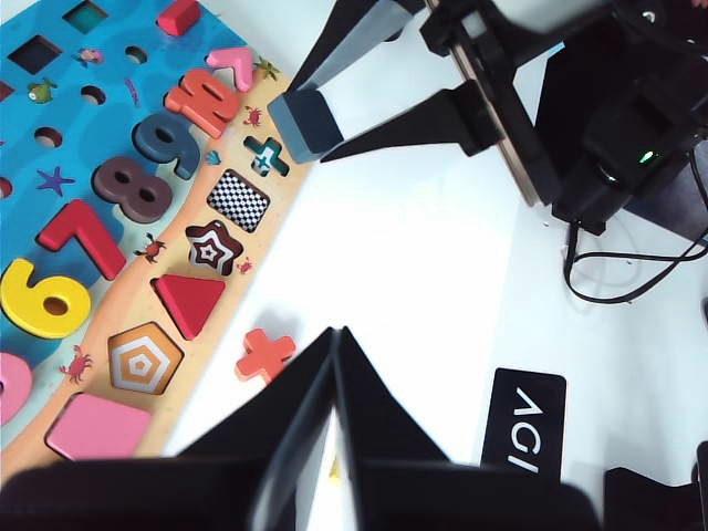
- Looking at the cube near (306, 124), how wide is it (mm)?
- Approximately 25 millimetres.
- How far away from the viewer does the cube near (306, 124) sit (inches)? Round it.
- Approximately 8 inches.
